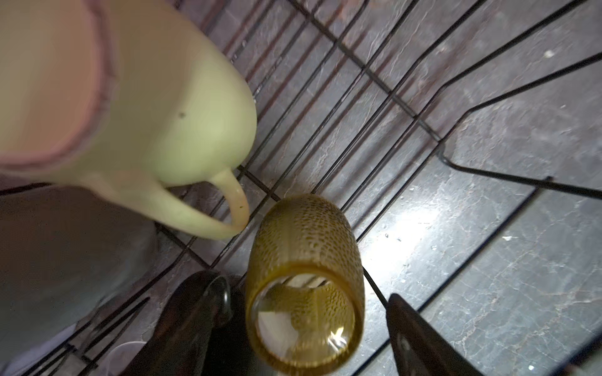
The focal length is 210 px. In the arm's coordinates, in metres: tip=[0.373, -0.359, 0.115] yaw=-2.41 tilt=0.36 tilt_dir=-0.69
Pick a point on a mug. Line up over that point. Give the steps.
Mug: at (128, 115)
Spot straight below the gripper: (305, 233)
Offset right in the image ≈ -0.046 m
Offset up in the image ≈ 0.073 m
Image right, in the arm's axes = (cos(yaw), sin(yaw)) = (cos(-2.41), sin(-2.41)) = (-0.744, -0.668)
Image up, in the arm's axes = (-sin(yaw), cos(yaw)) = (0.668, -0.744)
Move = offset right · image right + offset up · image up = -0.046 · (-0.744, -0.668) + 0.073 · (0.668, -0.744) = (0.083, -0.024) m
Target = tip + move = (0.373, -0.359) + (0.083, -0.024) = (0.456, -0.383) m
Distance to move = √(0.083² + (-0.024)²) = 0.086 m
Already lined up (within 0.02 m)? 0.086 ≥ 0.02, so no
